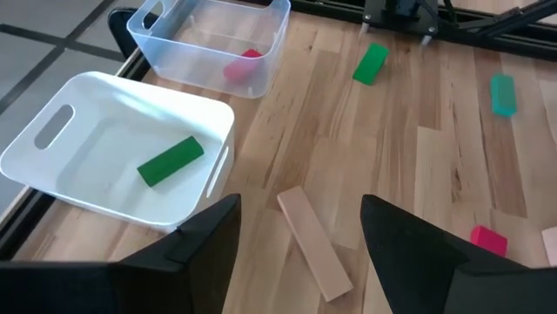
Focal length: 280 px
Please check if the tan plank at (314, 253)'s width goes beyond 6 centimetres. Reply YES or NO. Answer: NO
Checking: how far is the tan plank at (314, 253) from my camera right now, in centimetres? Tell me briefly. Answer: In this image, the depth of the tan plank at (314, 253) is roughly 29.0 centimetres.
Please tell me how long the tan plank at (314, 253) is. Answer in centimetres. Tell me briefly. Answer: The overall length of the tan plank at (314, 253) works out to 12.1 centimetres.
